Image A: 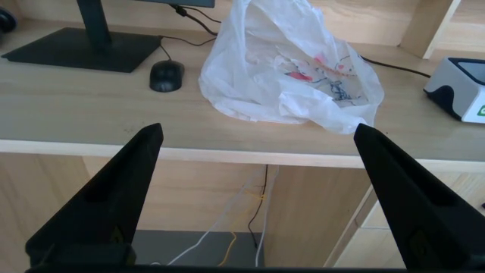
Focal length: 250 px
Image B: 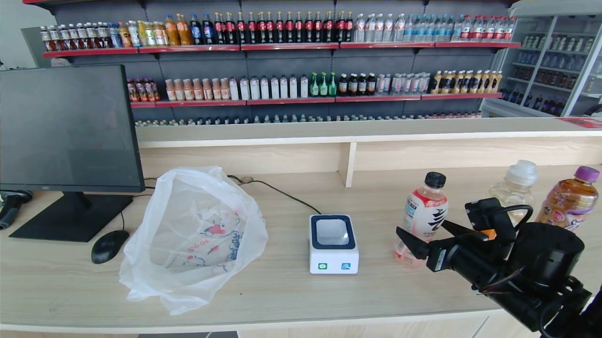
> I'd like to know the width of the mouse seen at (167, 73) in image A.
roughly 5.0 centimetres
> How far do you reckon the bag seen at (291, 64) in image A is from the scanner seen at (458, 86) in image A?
roughly 27.7 centimetres
